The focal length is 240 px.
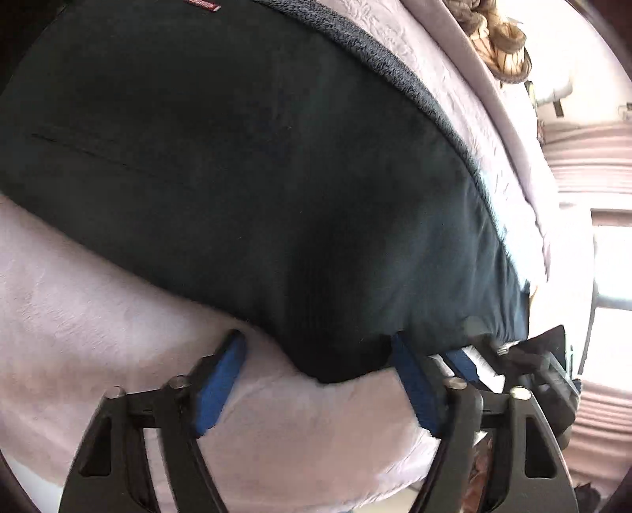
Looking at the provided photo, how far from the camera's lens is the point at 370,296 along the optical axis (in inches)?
4.71

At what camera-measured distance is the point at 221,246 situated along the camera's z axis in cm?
9.3

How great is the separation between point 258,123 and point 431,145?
0.410 ft

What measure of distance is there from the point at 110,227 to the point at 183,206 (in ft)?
0.107

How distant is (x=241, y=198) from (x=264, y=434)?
4.61 inches

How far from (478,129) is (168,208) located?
13.81 inches

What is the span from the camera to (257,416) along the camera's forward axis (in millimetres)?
105

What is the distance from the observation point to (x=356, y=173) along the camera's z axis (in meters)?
0.120

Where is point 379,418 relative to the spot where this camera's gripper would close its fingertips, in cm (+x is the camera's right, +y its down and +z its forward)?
(4.7, 7.1, 1.7)

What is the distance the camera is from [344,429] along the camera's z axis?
13.2 centimetres

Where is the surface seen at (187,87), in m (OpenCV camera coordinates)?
(-0.057, -0.082, 0.074)

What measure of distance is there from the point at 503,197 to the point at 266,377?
14.86 inches

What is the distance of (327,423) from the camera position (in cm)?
12.6

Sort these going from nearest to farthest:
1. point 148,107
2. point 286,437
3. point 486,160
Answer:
1. point 148,107
2. point 286,437
3. point 486,160

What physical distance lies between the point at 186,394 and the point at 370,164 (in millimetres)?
137

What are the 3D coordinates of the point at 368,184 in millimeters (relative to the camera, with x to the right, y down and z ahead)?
(29, -47, 123)

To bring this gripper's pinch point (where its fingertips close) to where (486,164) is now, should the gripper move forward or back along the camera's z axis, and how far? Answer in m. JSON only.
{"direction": "forward", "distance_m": 0.105}

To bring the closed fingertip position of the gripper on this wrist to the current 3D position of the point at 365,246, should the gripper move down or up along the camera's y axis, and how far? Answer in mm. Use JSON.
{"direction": "up", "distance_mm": 47}

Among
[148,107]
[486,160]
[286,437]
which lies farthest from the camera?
[486,160]

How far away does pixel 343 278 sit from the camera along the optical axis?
11.4 centimetres

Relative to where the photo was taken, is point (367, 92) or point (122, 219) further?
point (367, 92)

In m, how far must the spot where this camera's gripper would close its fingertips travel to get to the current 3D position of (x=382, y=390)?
0.068

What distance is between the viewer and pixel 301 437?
0.117 metres

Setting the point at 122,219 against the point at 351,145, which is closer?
the point at 122,219

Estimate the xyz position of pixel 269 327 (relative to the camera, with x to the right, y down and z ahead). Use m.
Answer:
(-0.020, 0.025, 0.107)

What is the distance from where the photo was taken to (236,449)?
0.097 m
